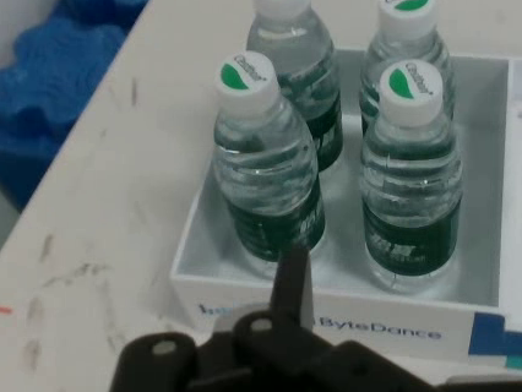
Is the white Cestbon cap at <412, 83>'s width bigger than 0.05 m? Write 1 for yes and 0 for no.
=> 0
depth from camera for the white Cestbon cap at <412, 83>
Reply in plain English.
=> The depth is 0.364 m.
